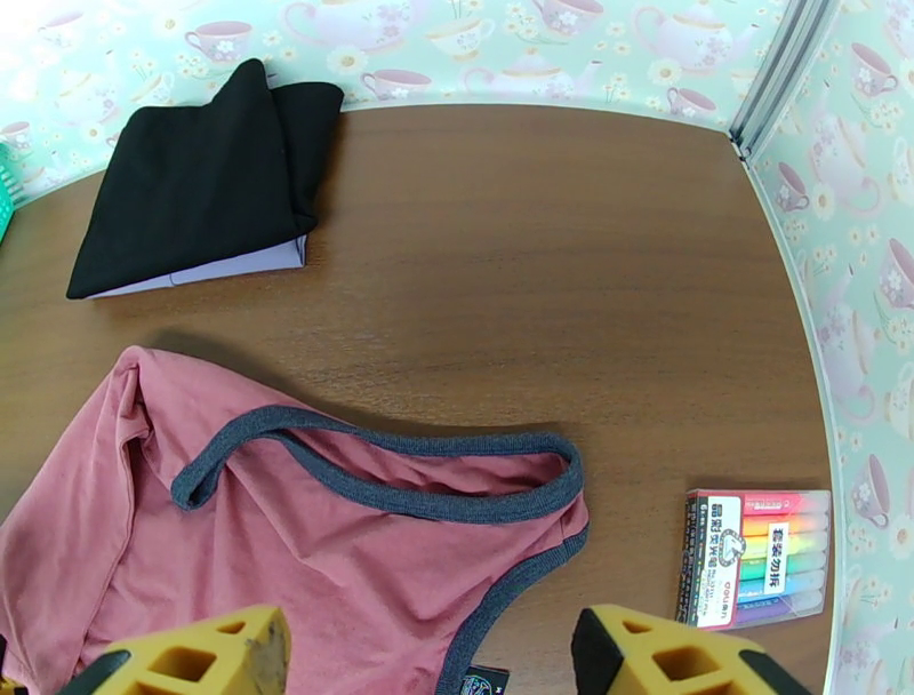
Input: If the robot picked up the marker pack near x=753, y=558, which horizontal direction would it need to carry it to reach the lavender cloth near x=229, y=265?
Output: left
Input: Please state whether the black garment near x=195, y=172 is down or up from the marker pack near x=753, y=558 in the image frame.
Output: up
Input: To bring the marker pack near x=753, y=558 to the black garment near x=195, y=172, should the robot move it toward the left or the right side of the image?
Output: left
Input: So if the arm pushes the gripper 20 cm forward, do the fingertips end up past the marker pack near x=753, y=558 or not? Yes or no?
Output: yes
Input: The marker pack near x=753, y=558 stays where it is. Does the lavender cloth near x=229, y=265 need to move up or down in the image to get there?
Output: down
